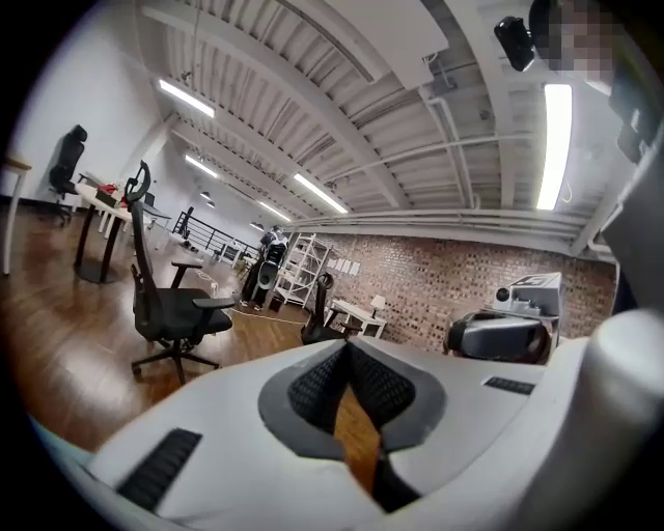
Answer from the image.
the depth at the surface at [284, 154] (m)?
2.725 m, roughly.
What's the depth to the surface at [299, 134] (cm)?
The camera is 213.0 cm from the surface at [299, 134].
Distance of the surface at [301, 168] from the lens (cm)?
301.7 cm from the camera.
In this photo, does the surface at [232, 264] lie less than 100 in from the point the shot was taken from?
No.
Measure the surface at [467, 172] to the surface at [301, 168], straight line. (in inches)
I get 118.8 in.
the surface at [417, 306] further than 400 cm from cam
No.
